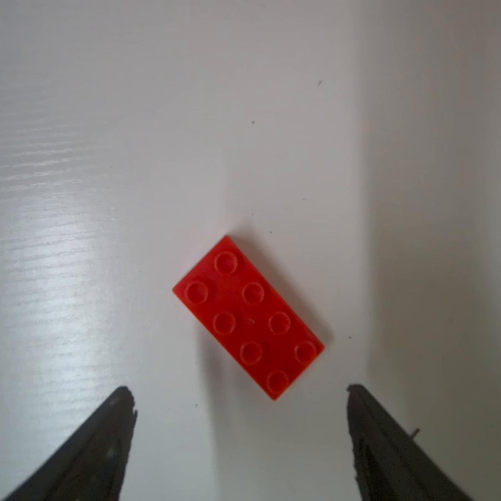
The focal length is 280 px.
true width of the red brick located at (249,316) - 31 mm.
